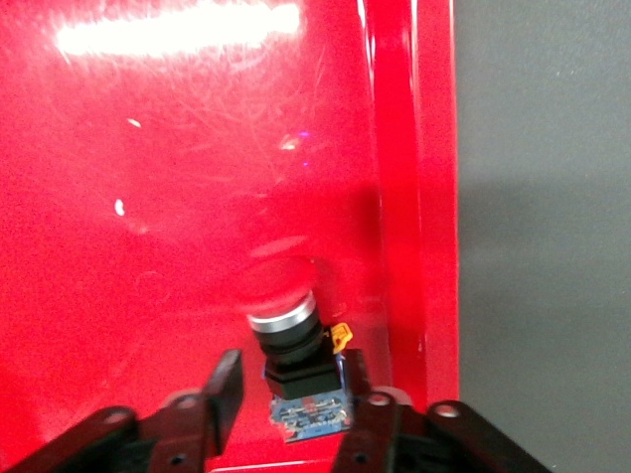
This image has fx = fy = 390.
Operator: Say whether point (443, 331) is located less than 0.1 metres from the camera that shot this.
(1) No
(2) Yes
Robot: 1
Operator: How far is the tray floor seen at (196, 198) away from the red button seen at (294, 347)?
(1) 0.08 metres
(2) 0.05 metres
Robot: 1
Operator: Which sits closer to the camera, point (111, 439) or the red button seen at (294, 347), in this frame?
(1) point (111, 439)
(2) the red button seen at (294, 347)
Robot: 1
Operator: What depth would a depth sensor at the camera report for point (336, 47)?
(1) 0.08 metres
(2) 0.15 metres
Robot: 2
